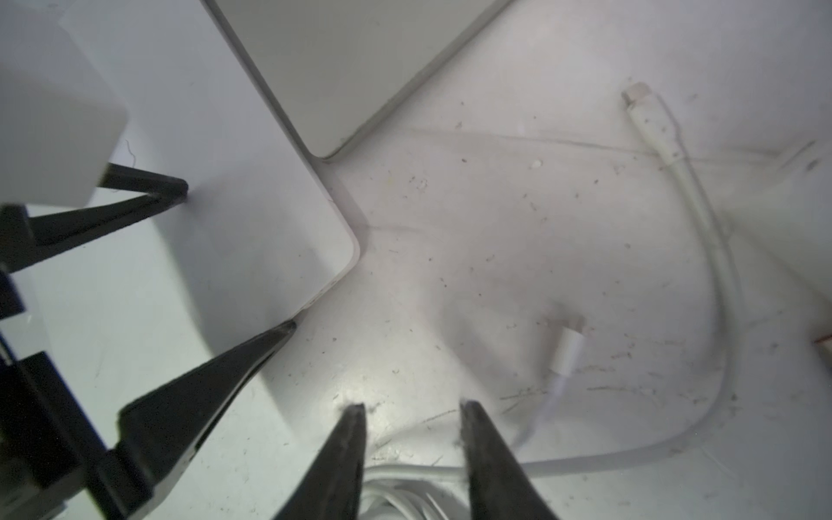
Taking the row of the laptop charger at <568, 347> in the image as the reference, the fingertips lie below it.
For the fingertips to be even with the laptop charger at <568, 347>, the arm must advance 33mm.
